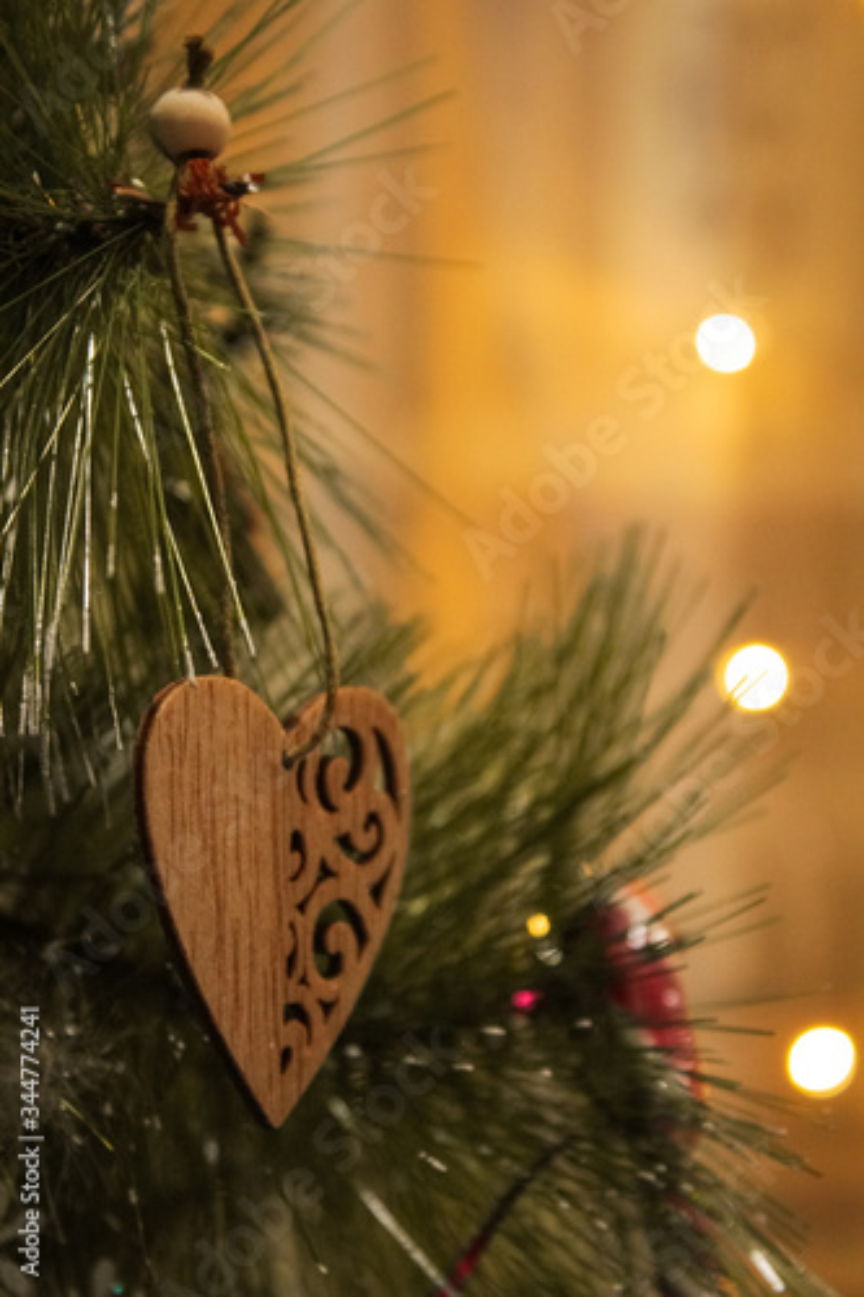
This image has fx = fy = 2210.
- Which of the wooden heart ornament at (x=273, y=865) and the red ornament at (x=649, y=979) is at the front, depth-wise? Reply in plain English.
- The wooden heart ornament is closest.
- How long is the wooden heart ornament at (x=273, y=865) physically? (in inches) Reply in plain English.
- It's about 2.8 inches long.
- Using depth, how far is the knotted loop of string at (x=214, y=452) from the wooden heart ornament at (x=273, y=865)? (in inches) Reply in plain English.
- It's about 2.7 inches.
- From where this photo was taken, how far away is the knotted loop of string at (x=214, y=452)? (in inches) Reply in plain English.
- 14.2 inches from the camera.
